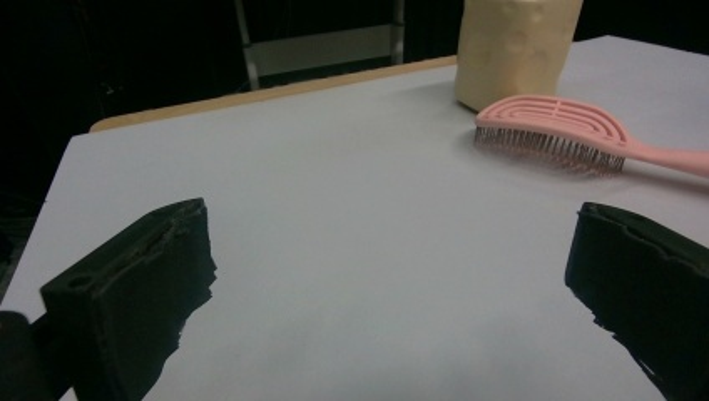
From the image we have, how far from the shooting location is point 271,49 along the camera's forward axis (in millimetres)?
1649

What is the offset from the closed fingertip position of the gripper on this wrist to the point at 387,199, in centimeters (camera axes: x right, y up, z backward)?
(1.4, 0.9, -15.5)

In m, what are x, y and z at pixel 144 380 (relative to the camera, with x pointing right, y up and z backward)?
(-0.038, -0.033, -0.066)

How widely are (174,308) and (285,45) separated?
5.824 feet

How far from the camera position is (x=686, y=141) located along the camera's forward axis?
0.321 metres

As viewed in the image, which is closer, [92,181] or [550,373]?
[550,373]

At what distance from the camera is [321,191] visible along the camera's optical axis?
0.918 feet

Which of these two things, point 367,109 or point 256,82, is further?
point 256,82

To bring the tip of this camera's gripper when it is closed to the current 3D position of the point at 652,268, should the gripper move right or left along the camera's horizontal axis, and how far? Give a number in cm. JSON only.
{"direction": "right", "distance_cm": 4.7}

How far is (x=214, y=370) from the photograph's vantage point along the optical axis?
0.552ft

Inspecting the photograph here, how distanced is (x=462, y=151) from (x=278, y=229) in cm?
17.7

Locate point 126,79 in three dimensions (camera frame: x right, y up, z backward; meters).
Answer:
(-0.954, 0.510, -1.505)

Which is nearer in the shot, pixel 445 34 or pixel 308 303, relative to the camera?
pixel 308 303

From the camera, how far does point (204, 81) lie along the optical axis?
1.543m

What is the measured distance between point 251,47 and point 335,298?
64.27 inches

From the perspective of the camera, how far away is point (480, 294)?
197mm

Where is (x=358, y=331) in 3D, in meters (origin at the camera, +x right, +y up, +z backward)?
(0.002, -0.065, -0.182)

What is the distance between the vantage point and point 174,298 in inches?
2.91

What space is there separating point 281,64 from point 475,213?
1.651 meters

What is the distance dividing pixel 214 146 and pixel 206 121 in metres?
0.065

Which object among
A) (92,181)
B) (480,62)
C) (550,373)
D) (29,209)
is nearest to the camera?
(550,373)

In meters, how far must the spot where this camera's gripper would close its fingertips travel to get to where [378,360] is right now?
0.087

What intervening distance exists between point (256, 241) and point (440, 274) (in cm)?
11.8

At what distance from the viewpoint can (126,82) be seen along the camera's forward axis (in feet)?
4.963

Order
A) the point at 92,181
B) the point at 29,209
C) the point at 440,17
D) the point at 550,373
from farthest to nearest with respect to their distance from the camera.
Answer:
the point at 440,17 → the point at 29,209 → the point at 92,181 → the point at 550,373

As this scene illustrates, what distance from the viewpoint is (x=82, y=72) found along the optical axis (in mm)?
1053

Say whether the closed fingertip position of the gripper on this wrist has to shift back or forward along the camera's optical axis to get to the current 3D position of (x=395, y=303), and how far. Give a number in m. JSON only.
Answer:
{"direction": "forward", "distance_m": 0.081}
